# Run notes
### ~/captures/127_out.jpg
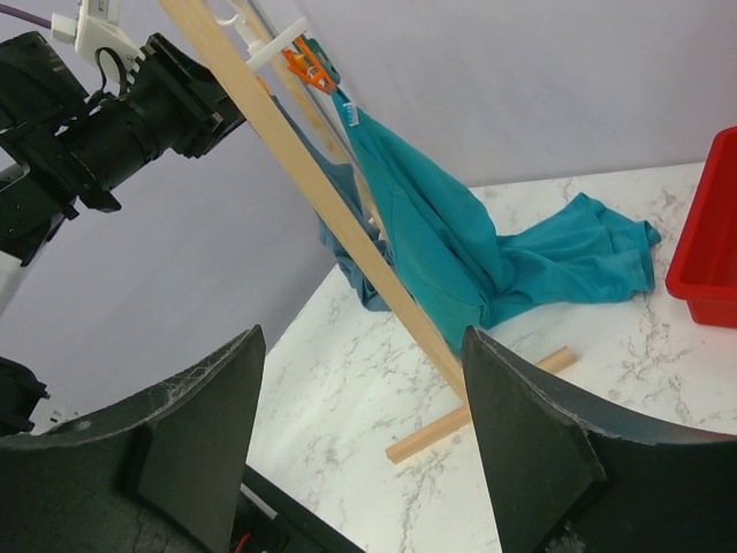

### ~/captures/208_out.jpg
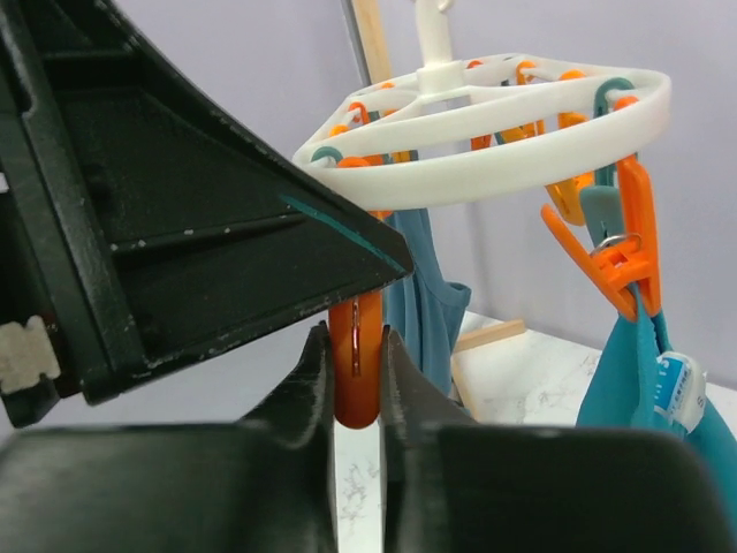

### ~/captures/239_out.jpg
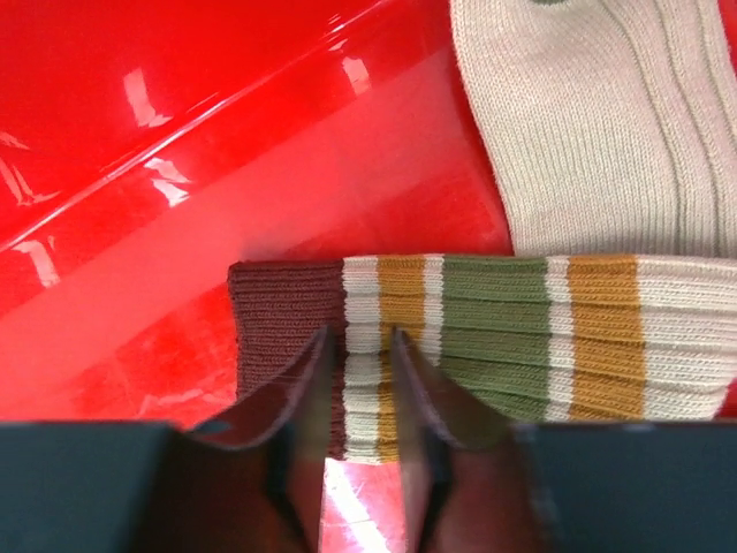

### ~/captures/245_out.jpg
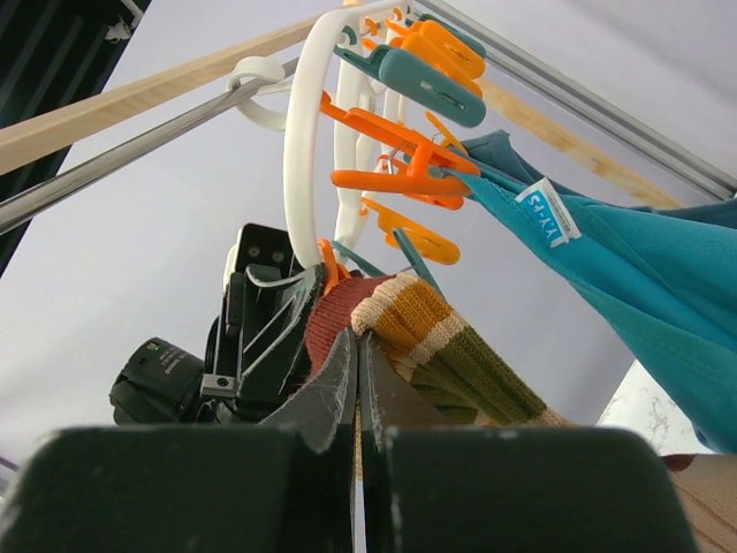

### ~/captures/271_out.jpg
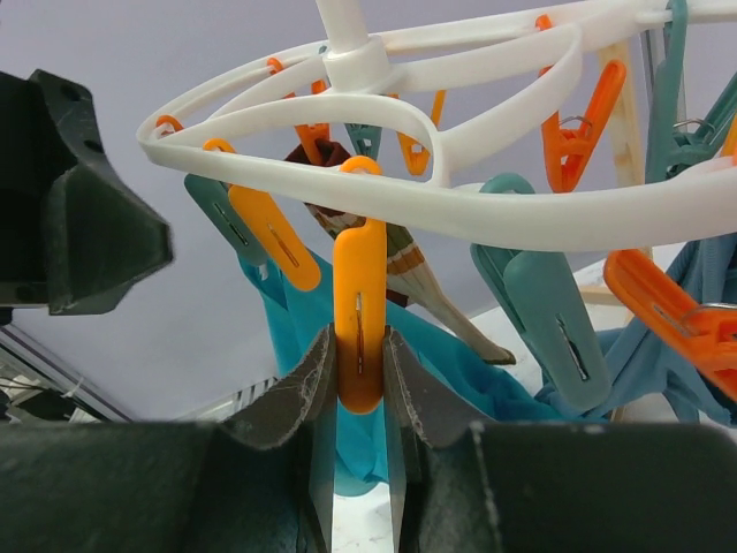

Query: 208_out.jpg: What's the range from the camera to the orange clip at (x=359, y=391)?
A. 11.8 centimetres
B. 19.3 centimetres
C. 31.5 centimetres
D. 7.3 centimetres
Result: A
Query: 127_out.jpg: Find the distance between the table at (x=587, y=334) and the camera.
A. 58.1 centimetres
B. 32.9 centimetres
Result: A
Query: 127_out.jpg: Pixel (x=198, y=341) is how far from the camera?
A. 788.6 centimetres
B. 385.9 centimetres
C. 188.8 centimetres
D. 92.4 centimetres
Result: D
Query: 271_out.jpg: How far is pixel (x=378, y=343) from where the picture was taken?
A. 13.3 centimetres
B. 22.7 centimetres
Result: A
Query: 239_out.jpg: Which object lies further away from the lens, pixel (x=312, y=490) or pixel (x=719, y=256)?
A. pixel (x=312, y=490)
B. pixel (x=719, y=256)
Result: B
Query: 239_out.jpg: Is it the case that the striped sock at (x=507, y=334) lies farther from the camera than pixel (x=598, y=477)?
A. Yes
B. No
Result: A
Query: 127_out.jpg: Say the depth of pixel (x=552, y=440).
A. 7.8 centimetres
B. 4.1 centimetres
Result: A
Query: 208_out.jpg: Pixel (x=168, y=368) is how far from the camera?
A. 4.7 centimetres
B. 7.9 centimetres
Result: B
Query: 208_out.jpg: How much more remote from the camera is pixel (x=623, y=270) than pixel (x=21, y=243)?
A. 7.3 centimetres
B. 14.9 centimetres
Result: A
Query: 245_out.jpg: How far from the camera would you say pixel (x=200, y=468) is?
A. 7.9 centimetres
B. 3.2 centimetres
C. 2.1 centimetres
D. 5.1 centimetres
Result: B
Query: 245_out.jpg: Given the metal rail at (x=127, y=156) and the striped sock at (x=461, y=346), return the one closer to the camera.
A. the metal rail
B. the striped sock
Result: B
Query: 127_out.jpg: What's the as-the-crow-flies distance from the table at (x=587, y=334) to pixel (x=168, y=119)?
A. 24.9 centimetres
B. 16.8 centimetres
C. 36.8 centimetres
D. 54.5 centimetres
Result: D
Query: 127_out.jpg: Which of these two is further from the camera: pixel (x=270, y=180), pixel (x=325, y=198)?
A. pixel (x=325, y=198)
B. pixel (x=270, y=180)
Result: B
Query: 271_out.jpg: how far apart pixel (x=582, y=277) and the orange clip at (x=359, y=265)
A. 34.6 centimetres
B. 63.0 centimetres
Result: B
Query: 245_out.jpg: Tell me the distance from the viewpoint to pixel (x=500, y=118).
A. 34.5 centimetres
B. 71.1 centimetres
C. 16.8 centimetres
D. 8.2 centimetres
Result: B
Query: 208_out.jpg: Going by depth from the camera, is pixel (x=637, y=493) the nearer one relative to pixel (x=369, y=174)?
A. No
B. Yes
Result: B
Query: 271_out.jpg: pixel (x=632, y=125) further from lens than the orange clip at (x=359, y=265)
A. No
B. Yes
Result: B
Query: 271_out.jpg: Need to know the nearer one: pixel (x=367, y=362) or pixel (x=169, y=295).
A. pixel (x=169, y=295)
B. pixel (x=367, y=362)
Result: B
